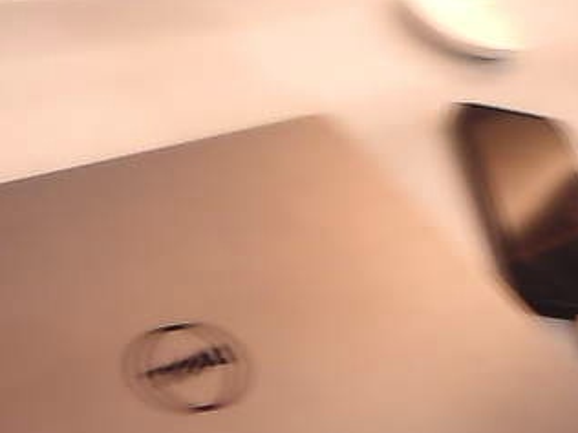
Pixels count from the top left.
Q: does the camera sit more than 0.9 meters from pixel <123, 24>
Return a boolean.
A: false
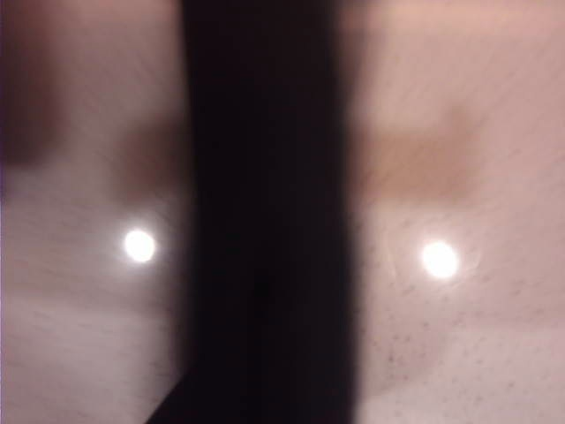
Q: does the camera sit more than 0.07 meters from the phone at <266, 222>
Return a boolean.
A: true
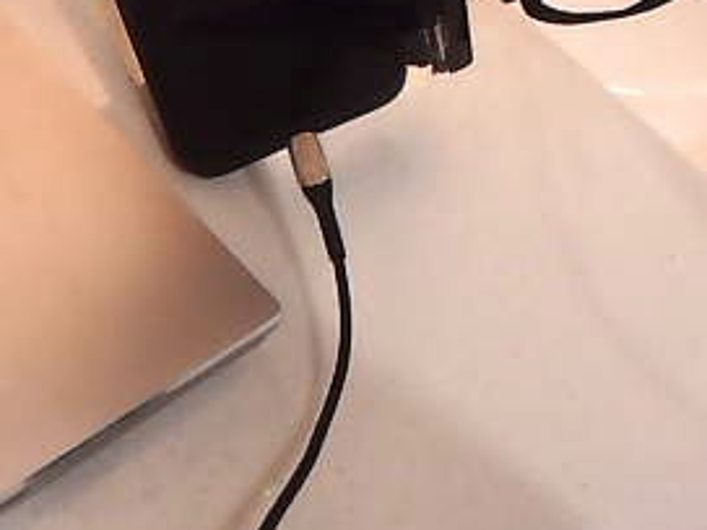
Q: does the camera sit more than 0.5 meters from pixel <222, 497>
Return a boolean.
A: false
